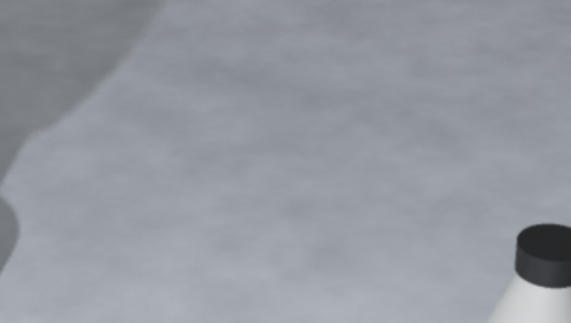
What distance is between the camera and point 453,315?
2.431 ft

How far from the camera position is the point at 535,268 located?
512mm

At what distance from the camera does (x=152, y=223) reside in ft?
2.755

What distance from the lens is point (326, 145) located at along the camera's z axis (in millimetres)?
934

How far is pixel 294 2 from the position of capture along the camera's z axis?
119.0cm
